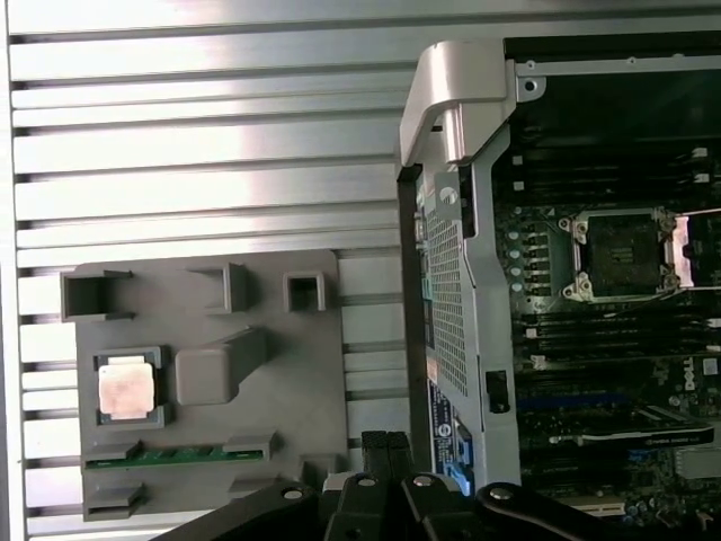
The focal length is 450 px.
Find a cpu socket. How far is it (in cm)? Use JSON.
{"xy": [622, 247], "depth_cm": 35.9}
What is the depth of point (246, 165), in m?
0.380
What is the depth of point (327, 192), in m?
0.380
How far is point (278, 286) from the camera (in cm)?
37.1
